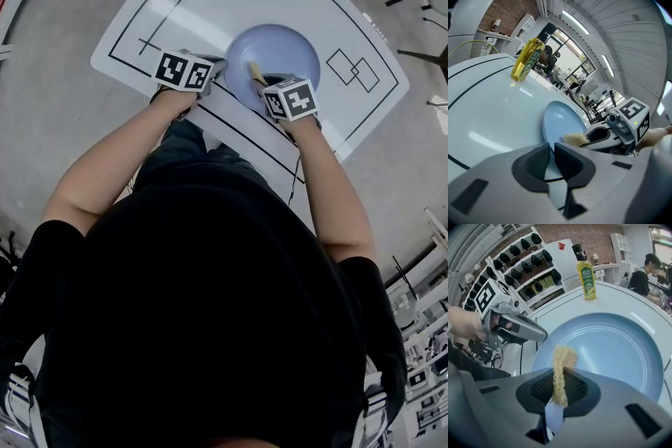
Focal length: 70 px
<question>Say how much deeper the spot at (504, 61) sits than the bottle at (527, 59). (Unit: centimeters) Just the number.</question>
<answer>4.1</answer>
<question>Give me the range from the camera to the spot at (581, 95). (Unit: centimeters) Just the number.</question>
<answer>176.3</answer>
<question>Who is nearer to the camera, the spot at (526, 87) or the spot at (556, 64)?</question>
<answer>spot at (526, 87)</answer>
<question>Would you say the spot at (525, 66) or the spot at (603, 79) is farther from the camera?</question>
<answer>spot at (603, 79)</answer>
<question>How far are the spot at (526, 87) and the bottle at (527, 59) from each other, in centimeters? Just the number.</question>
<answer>9.4</answer>
